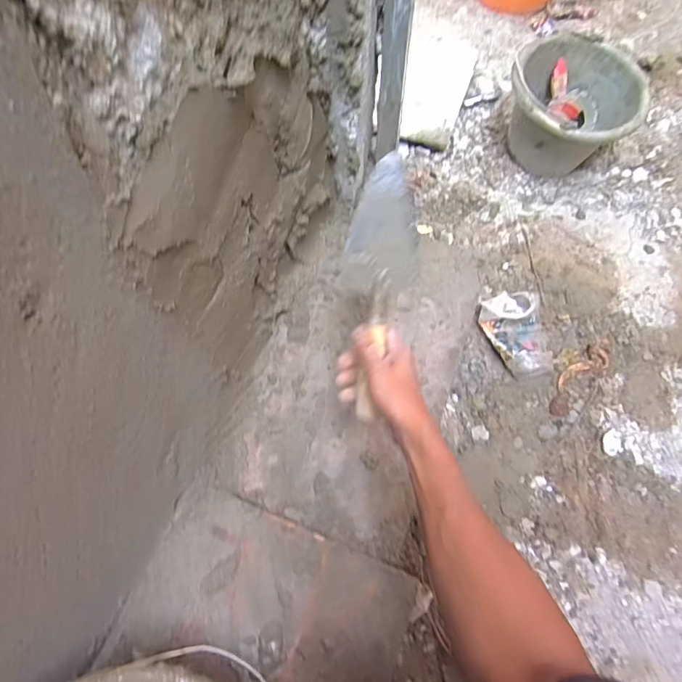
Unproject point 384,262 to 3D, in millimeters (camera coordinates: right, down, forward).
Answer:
(52, -95, 559)

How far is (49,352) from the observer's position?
0.337 metres

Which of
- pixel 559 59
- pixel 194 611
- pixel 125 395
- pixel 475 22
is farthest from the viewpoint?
pixel 475 22

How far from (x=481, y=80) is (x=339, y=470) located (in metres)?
0.920

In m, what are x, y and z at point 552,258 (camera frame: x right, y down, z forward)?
(0.382, -0.149, 0.841)

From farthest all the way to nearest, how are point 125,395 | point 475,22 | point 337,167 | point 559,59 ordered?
point 475,22, point 559,59, point 337,167, point 125,395

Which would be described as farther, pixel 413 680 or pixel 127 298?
pixel 413 680

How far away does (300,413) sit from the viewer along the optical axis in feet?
2.358

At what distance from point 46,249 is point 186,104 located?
175 millimetres

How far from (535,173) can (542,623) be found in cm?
84.1

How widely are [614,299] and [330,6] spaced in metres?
0.641

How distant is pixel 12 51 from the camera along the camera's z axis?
24.5 cm

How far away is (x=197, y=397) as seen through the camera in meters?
0.590

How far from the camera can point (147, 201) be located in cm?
38.4

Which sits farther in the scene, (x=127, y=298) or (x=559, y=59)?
(x=559, y=59)

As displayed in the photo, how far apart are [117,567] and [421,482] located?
1.189 ft

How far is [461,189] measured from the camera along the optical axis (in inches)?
35.17

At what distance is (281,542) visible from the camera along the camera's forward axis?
24.63 inches

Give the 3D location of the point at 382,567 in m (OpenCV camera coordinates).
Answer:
(0.054, 0.293, 0.602)

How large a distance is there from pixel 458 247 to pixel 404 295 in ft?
0.523

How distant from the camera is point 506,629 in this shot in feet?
1.214

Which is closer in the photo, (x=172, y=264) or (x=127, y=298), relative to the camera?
(x=127, y=298)

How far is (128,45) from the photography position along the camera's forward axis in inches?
12.96
